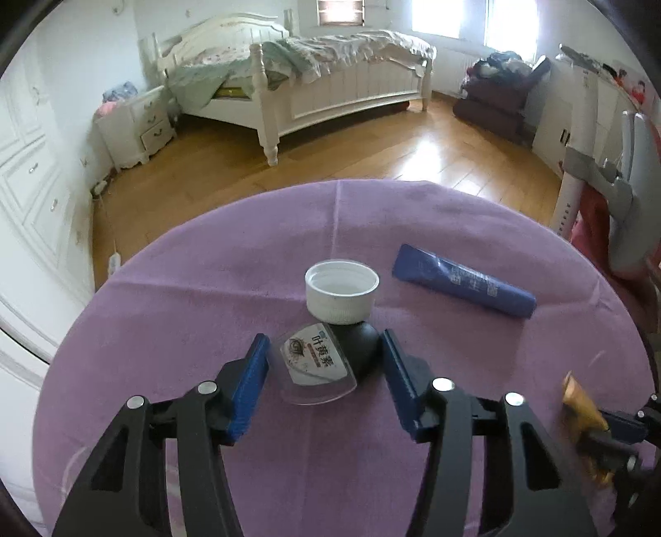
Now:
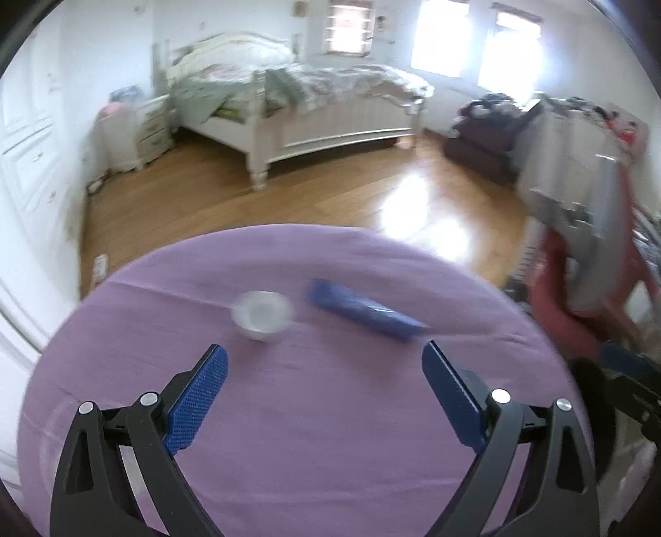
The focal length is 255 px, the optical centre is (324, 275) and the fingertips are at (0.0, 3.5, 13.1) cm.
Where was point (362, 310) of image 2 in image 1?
[467, 281]
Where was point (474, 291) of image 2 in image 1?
[566, 252]
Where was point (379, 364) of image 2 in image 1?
[496, 351]
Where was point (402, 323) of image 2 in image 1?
[518, 295]
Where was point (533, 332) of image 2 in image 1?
[615, 297]
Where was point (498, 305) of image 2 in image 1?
[588, 268]
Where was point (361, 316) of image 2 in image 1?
[466, 289]
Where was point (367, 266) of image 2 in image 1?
[452, 226]
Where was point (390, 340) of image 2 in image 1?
[504, 318]
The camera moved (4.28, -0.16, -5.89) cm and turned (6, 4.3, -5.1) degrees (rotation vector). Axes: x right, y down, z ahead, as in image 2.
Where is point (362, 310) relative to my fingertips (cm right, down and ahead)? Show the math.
Match in image 1: (467, 281)
Lens distortion: too large to triangulate
Depth: about 19.2 cm
Right of the camera = (x - centre x) * depth / focal length = (362 - 324) * 19.2 / 255 = 2.9 cm
Down from the camera = (y - centre y) * depth / focal length = (310 - 275) * 19.2 / 255 = 2.6 cm
Offset = (right, down, depth) - fingertips = (2.9, 2.6, 19.2) - (0.0, 3.5, 13.1) = (2.9, -0.9, 6.1) cm
Between the fingers? no
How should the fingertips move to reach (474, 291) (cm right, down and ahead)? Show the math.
Match in image 1: (566, 252)
Lens distortion: too large to triangulate
Depth: about 21.4 cm
Right of the camera: about 14.3 cm
Down from the camera: about 1.5 cm
Offset = (right, down, depth) - fingertips = (14.3, 1.5, 21.4) - (0.0, 3.5, 13.1) = (14.3, -2.0, 8.3) cm
Between the fingers? no
